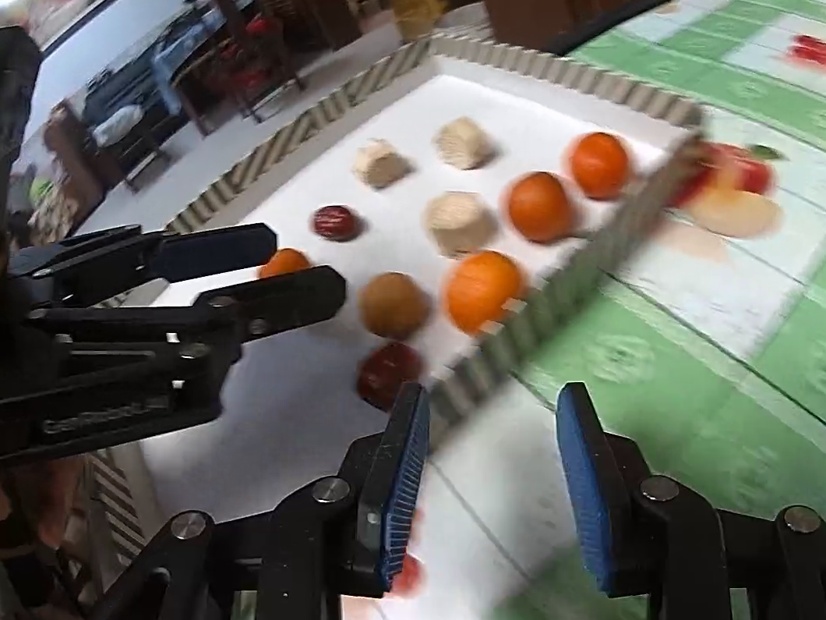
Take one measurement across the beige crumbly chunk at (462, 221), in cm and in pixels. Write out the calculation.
Real span ≈ 2.8 cm
Endpoints: (432, 237), (487, 209)
Apparent span = √((487 - 432)² + (237 - 209)²) = 62 px
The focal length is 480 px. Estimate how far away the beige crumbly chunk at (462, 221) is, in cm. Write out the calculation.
Depth = focal length × real span / apparent span = 480 × 2.8 / 62 = 21.7 cm
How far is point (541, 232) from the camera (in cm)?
20.5
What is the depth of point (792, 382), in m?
0.14
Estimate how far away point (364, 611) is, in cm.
13.3
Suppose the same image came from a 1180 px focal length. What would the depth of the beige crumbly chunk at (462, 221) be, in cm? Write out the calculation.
Depth = focal length × real span / apparent span = 1180 × 2.8 / 62 = 53.3 cm
